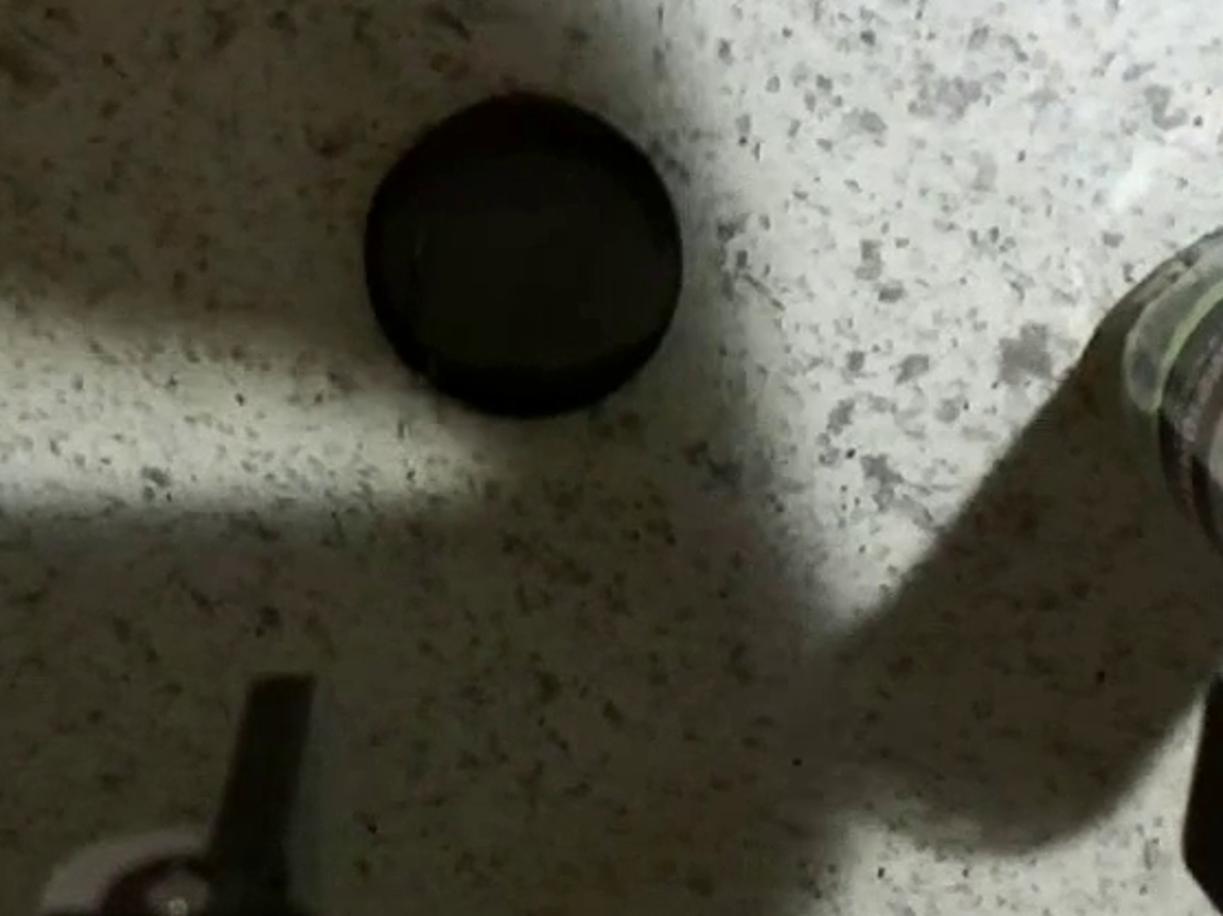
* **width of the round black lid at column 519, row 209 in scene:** 79 millimeters
